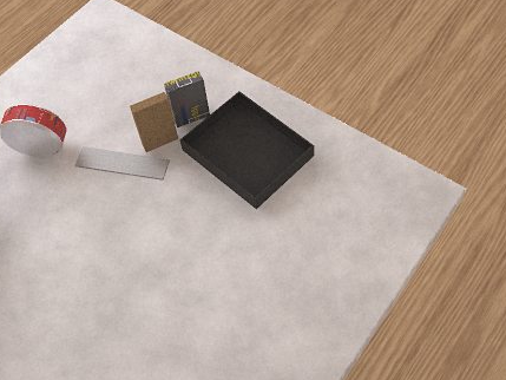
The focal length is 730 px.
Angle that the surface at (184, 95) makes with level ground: 90 deg
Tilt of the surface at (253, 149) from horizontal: 0 deg
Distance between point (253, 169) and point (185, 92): 6 inches
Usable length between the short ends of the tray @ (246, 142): 6 inches
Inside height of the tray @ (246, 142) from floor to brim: 1 inch
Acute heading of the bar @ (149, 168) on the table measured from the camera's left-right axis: 12 deg
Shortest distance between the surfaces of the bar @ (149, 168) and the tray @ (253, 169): 1 inch
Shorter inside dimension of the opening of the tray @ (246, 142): 5 inches
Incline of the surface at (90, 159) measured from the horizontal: 0 deg
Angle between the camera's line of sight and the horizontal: 58 deg
